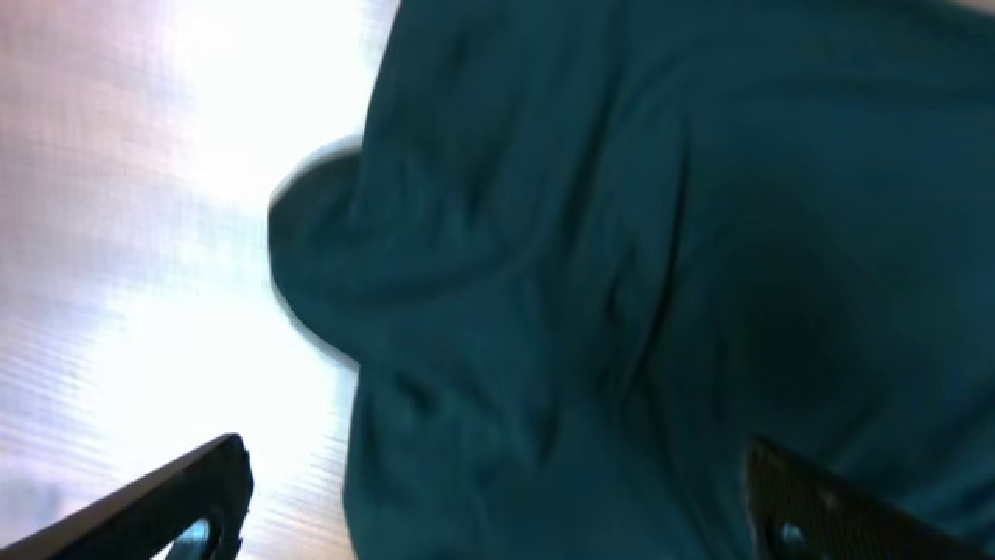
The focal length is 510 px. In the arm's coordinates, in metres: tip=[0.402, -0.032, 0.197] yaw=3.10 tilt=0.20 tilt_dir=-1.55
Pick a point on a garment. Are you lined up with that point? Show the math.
Garment: pixel (638, 259)
Where the gripper would land: (501, 248)
Error right in the image ≈ 0.080 m
Error up in the image ≈ -0.005 m
Image right, in the arm's axes = (cos(yaw), sin(yaw)) = (cos(3.10), sin(3.10)) = (-0.999, 0.042)
Image up, in the arm's axes = (-sin(yaw), cos(yaw)) = (-0.042, -0.999)
Move = error right * image right + error up * image up = 0.080 * (-0.999, 0.042) + (-0.005) * (-0.042, -0.999) = (-0.080, 0.008) m
Goal = tip + move = (0.402, -0.032) + (-0.080, 0.008) = (0.322, -0.024) m
Length of the move = sqrt((-0.080)^2 + 0.008^2) = 0.080 m
Lined up (within 0.02 m)? 0.080 >= 0.02, so no
